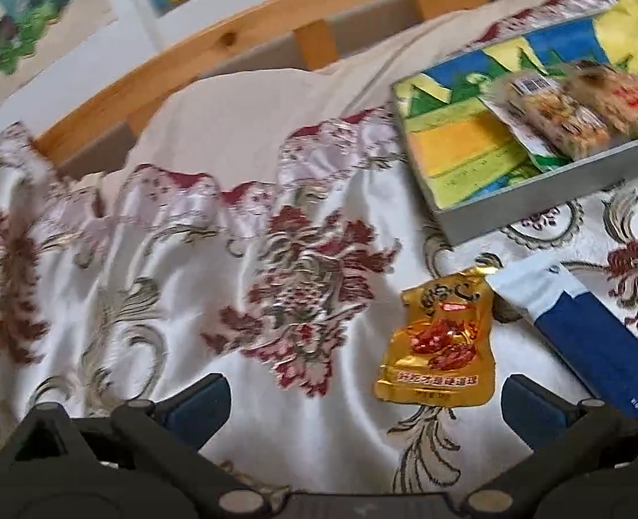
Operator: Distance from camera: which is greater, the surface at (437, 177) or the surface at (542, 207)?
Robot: the surface at (437, 177)
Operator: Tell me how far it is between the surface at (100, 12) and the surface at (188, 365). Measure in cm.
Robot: 56.8 cm
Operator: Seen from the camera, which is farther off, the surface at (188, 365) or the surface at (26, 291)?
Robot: the surface at (26, 291)
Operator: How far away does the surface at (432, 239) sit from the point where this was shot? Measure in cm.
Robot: 30.6 cm
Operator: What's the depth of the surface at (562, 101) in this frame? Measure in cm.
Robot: 28.2 cm
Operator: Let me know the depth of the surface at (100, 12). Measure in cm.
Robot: 50.2 cm
